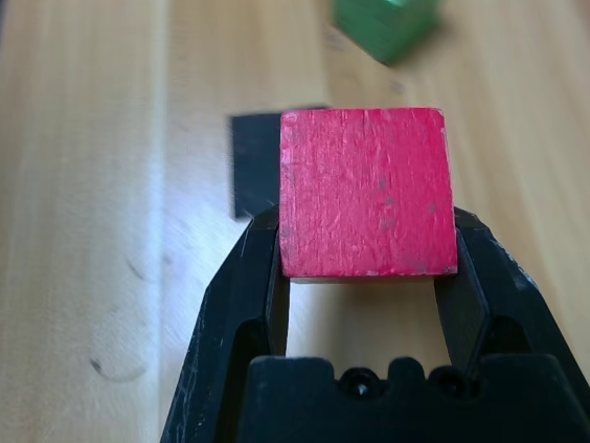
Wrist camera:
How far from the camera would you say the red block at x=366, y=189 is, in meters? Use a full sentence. The depth of the red block at x=366, y=189 is 0.096 meters.
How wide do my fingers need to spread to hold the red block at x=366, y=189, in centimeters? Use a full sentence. The breadth of the red block at x=366, y=189 is about 4.1 centimeters.
